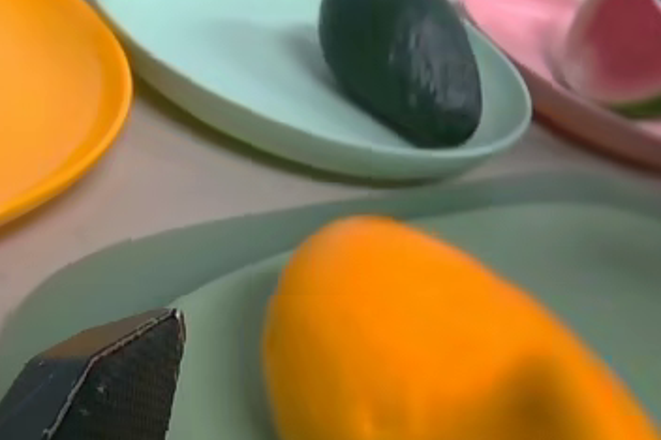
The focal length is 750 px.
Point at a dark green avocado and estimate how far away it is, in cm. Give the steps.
Pixel: (391, 31)
Opposite edges: (357, 101), (451, 6)
Span in the image = √((451 − 357)² + (101 − 6)²) = 134 px
Physical span ≈ 5.5 cm
Distance from the camera = focal length × physical span ÷ span in the image = 750 × 5.5 ÷ 134 = 30.8 cm
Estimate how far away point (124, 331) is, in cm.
8.8
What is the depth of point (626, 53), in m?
0.39
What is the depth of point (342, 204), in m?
0.26
